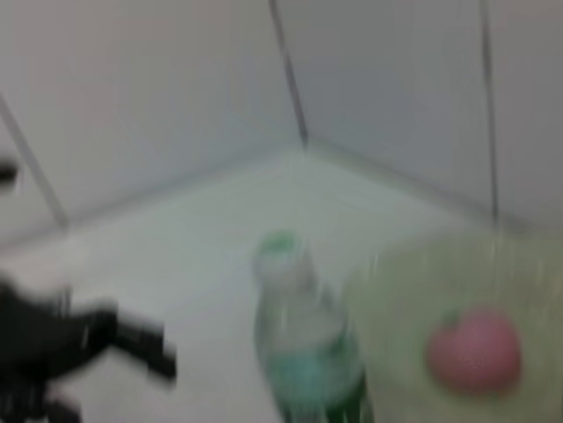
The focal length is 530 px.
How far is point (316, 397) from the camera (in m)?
0.295
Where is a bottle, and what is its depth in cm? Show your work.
Location: (308, 352)
Opposite edges: (256, 346), (347, 320)
Apparent span = √((347 − 256)² + (346 − 320)²) = 95 px
Actual span ≈ 5.5 cm
Distance from the camera = focal length × actual span ÷ apparent span = 530 × 5.5 ÷ 95 = 30.7 cm
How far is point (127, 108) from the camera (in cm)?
76.5
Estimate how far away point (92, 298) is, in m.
0.579
